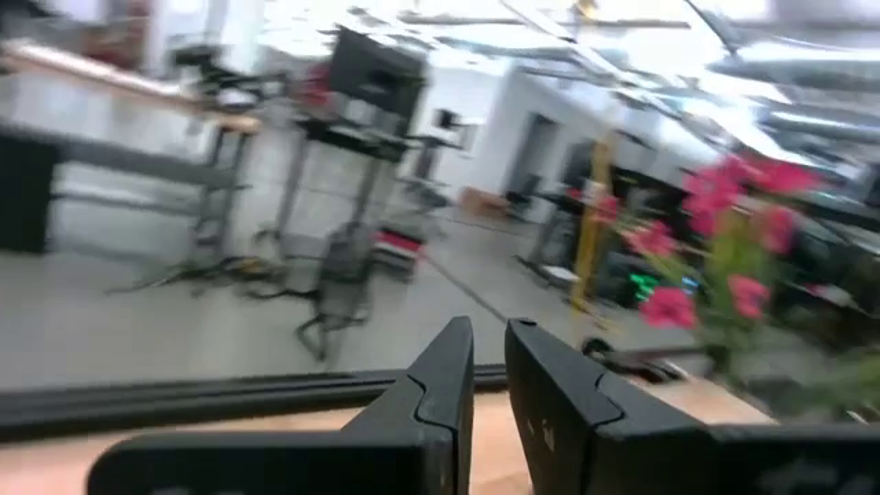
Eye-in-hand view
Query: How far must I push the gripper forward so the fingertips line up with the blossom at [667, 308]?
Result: 0.213 m
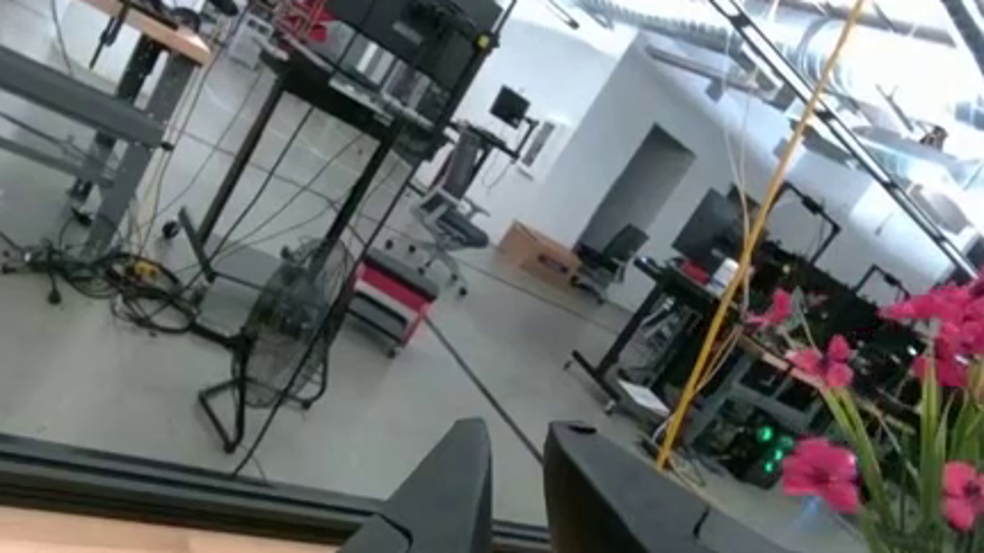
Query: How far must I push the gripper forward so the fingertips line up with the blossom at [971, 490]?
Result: 0.221 m
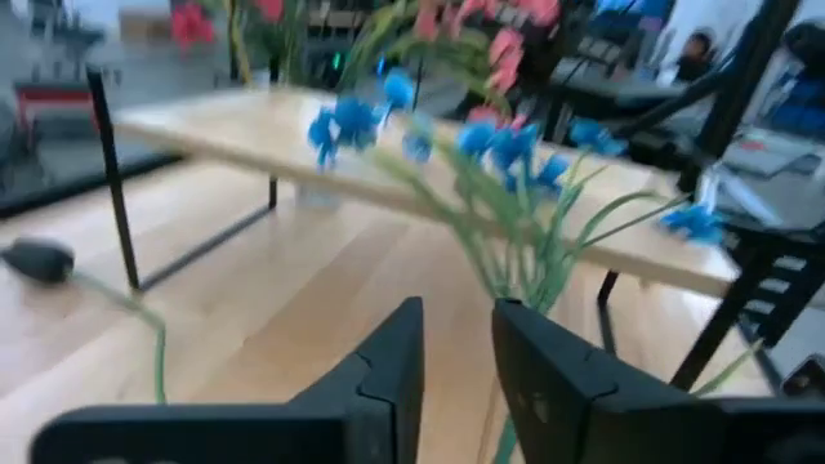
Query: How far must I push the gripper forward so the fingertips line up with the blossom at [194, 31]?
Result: 0.310 m
